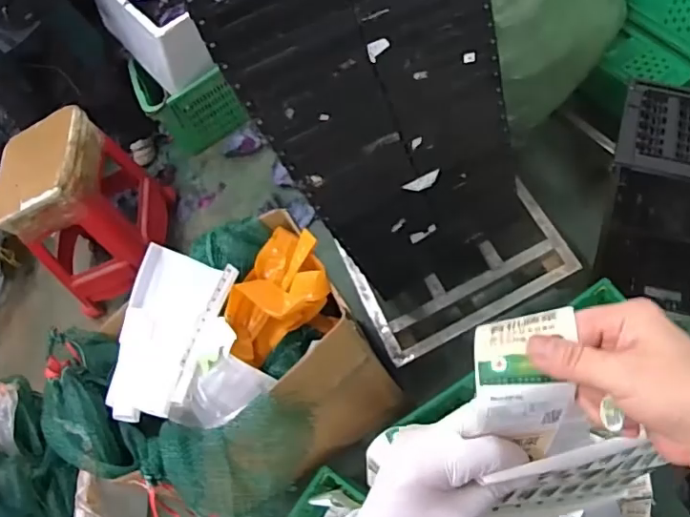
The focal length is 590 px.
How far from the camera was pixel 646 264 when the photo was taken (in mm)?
1444

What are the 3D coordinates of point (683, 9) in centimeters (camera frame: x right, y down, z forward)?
(89.0, -70.6, 131.4)

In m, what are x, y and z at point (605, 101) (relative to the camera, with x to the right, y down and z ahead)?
(0.782, -0.493, 1.627)

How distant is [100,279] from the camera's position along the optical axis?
5.680ft

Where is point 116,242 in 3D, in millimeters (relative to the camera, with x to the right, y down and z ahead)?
(-700, -44, 1677)

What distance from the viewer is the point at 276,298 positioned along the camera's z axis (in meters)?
1.068

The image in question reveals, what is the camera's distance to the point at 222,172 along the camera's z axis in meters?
2.082

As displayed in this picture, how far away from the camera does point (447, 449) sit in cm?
30.2

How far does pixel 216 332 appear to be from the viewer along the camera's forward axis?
3.399 feet

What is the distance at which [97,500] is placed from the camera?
1.311 m

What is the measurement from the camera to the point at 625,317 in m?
0.280

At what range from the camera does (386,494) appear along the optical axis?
0.313 meters
